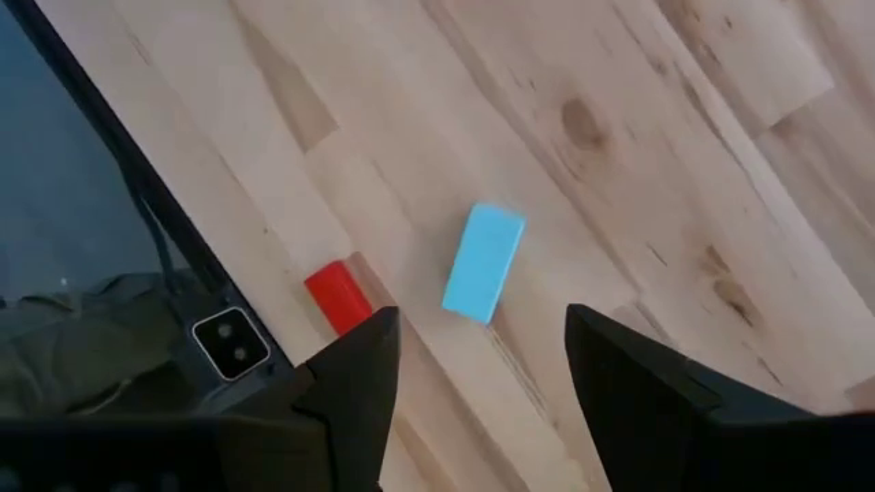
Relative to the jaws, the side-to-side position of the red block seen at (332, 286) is 8 cm left.
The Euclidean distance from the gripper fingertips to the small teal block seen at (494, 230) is 14 cm.
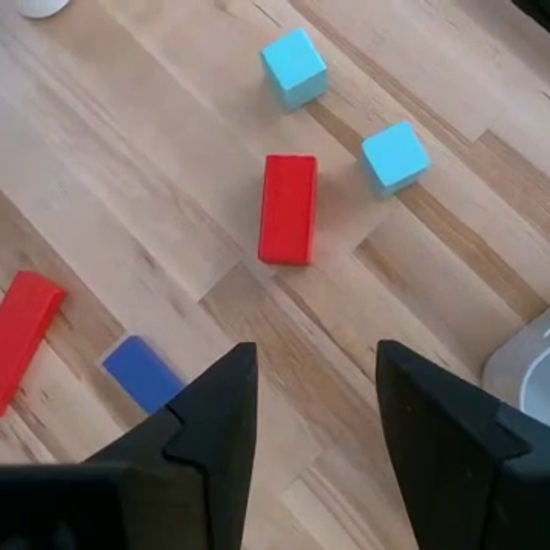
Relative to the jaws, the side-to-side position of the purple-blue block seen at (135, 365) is 10 cm left.
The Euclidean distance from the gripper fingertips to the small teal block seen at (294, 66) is 23 cm.
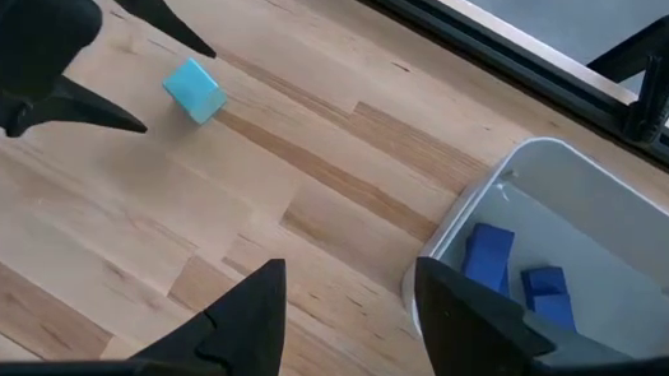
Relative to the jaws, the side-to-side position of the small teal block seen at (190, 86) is 10 cm left.
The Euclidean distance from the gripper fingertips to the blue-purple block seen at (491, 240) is 21 cm.
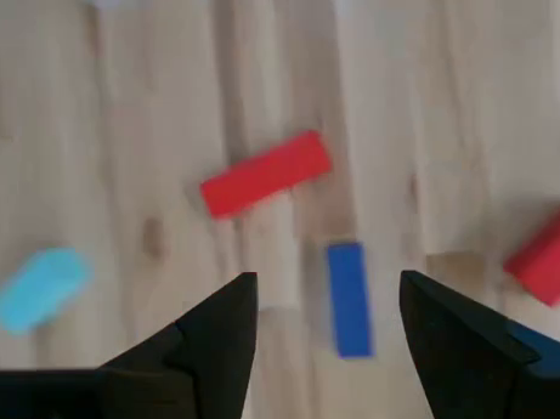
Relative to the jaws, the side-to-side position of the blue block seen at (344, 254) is 2 cm right.
